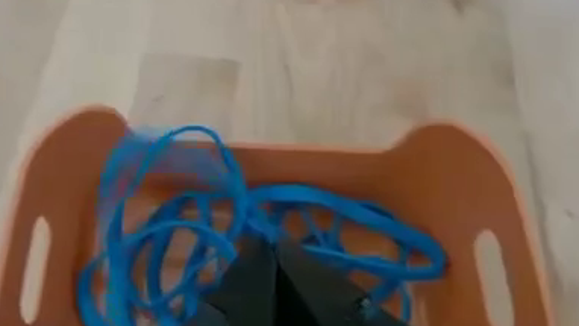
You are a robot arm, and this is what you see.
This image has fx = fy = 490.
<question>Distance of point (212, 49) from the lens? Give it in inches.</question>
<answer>Point (212, 49) sits about 10 in away.</answer>
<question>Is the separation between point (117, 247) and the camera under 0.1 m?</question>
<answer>no</answer>
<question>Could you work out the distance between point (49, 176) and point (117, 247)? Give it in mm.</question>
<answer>42 mm</answer>
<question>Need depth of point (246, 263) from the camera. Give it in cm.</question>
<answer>The depth is 9 cm.</answer>
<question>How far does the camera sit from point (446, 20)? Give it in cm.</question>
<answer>About 28 cm from the camera.</answer>
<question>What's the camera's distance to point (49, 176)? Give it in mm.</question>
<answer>About 149 mm.</answer>
